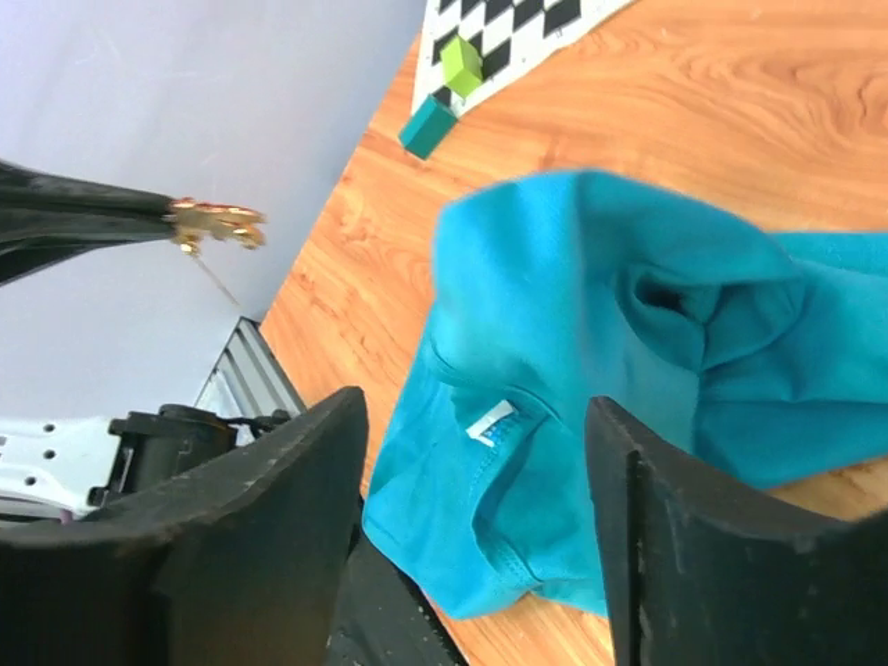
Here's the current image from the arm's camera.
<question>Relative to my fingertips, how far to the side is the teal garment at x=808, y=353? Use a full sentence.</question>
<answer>I need to move sideways to line up with the teal garment, and the move is 139 millimetres to the right.</answer>
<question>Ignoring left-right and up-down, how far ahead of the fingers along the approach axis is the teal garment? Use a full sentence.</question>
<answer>The teal garment lies ahead of the gripper tips, along the gripper axis, by 74 millimetres.</answer>
